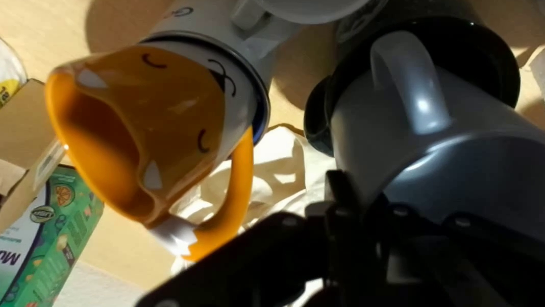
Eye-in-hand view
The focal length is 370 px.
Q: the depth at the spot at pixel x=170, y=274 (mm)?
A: 567
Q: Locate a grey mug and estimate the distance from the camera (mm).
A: x=390, y=116, 146mm
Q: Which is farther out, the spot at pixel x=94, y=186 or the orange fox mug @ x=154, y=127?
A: spot at pixel x=94, y=186
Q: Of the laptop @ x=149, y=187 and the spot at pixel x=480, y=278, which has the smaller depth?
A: No laptop in view.
